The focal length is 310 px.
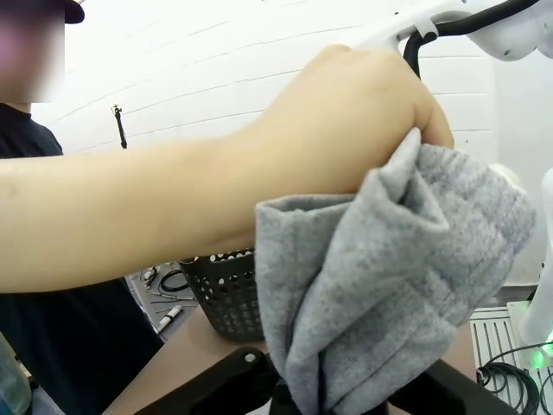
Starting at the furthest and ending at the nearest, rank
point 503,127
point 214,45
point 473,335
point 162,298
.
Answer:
point 162,298 > point 214,45 > point 503,127 > point 473,335

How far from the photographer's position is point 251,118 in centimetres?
187.8

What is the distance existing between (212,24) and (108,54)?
3.380 ft

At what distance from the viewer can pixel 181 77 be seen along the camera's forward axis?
1944 millimetres

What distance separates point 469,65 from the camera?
130.4cm

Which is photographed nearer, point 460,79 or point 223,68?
point 460,79

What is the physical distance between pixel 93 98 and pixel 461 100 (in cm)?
278.2

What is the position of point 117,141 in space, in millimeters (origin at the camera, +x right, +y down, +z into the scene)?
(-1345, -591, 2370)

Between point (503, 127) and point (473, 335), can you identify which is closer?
point (473, 335)

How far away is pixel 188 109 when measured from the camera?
2.005m

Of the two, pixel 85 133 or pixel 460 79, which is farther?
pixel 85 133

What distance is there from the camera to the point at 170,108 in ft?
6.745

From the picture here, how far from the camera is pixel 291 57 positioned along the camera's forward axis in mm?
1665

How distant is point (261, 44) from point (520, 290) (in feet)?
7.596

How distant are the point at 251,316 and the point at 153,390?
0.761 feet

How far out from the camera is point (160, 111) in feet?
6.878

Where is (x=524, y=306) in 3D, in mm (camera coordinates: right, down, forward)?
(641, 245, 593)

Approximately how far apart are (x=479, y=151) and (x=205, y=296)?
1.644 meters

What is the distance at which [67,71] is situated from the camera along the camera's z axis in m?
2.273

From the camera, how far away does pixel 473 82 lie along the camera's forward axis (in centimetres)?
133.4

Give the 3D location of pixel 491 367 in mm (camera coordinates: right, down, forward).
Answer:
(452, 327, 485)

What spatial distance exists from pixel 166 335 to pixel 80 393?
1.579m

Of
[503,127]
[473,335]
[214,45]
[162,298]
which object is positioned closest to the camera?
[473,335]
